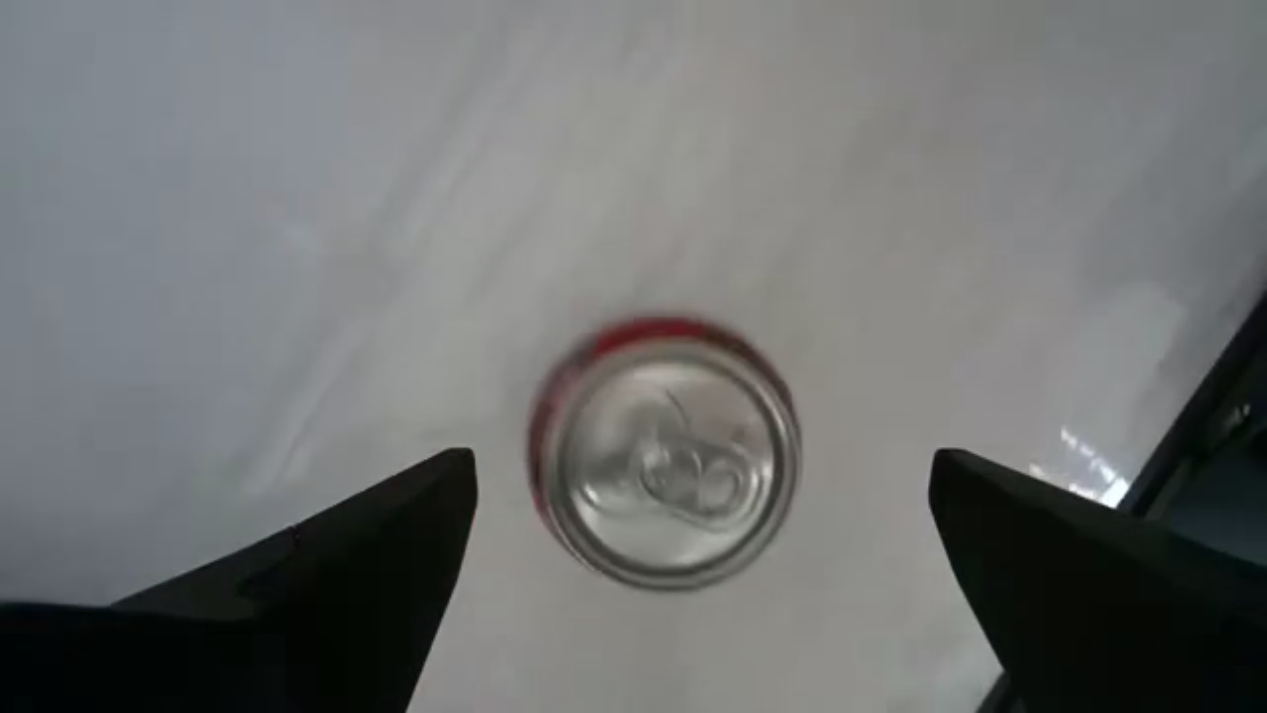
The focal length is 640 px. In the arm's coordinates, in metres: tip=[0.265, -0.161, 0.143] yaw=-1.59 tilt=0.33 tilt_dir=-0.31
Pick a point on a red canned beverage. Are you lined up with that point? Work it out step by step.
Red canned beverage: at (664, 460)
Spot straight below the gripper: (629, 399)
Offset right in the image ≈ 0.013 m
Offset up in the image ≈ -0.025 m
Image right, in the arm's axes = (cos(yaw), sin(yaw)) = (cos(-1.59), sin(-1.59)) = (-0.019, -1.000)
Image up, in the arm's axes = (-sin(yaw), cos(yaw)) = (1.000, -0.019)
Move = offset right × image right + offset up × image up = 0.013 × (-0.019, -1.000) + (-0.025) × (1.000, -0.019) = (-0.025, -0.013) m
New position = tip + move = (0.265, -0.161) + (-0.025, -0.013) = (0.240, -0.174) m
Distance to move = √((-0.025)² + (-0.013)²) = 0.028 m
Lined up (within 0.02 m)? 0.028 ≥ 0.02, so no
